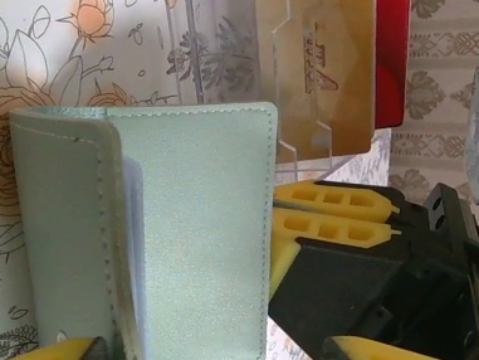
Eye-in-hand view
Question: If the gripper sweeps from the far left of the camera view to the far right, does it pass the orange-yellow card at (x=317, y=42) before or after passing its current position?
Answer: after

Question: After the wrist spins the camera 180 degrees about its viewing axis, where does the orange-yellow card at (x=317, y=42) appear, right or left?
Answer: left

